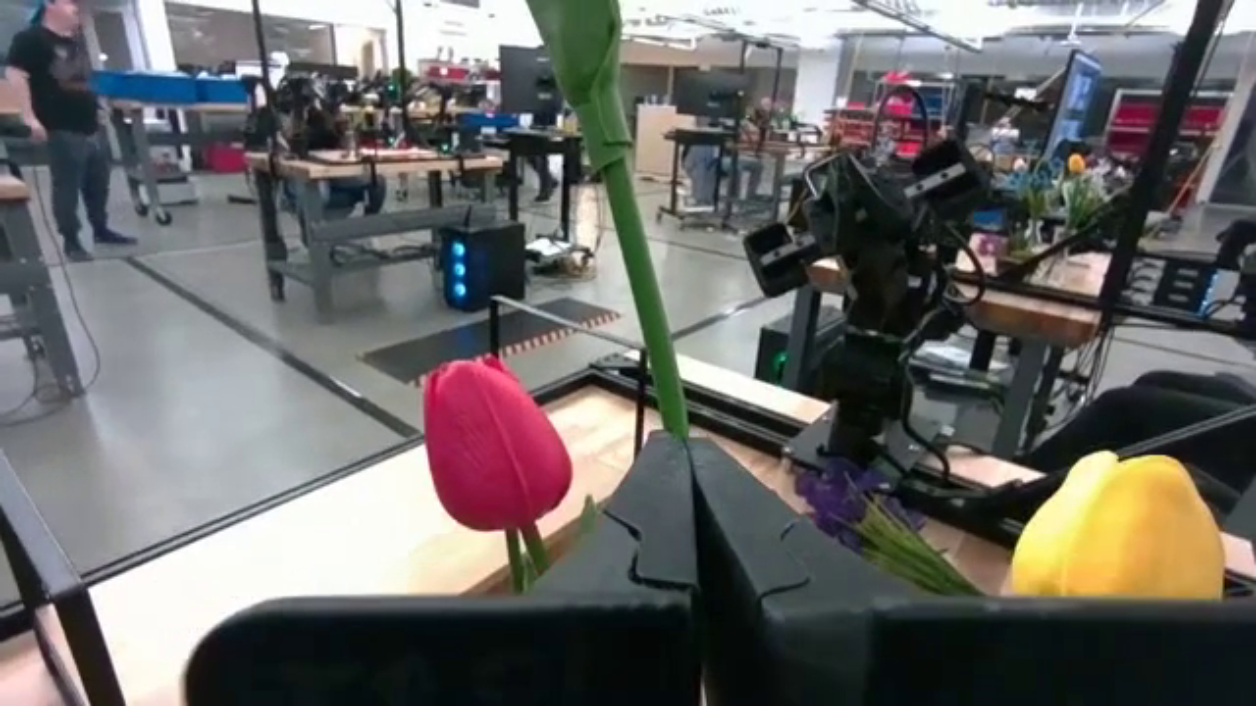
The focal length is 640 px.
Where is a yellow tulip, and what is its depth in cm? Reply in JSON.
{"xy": [1119, 528], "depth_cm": 13.4}
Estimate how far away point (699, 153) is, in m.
5.455
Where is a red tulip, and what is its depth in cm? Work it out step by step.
Position in the image: (497, 442)
Endpoints: (429, 373), (539, 521)
Span in pixels = sqrt((539 - 429)^2 + (521 - 373)^2) = 184 px
True span ≈ 4.8 cm
Distance from the camera = focal length * true span / span in pixels = 640 * 4.8 / 184 = 16.7 cm
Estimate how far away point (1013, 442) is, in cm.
152.1
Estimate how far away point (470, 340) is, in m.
3.377
